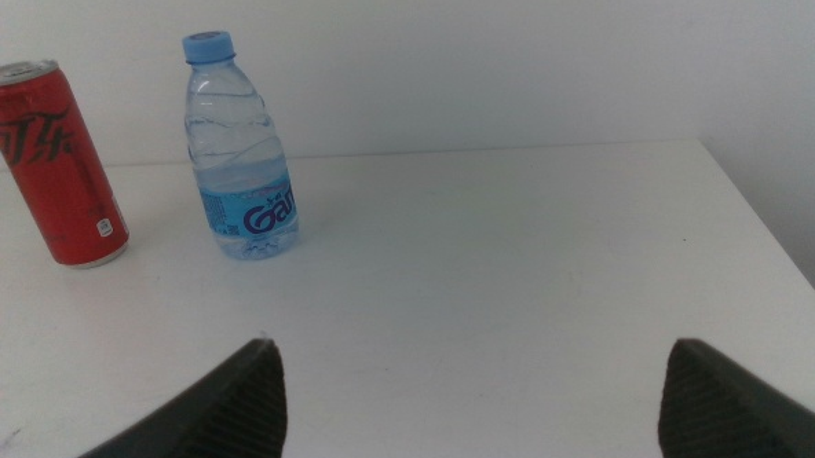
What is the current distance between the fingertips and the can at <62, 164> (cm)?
43.4 centimetres
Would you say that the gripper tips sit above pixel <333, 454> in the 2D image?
yes
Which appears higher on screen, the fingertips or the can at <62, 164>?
the can at <62, 164>
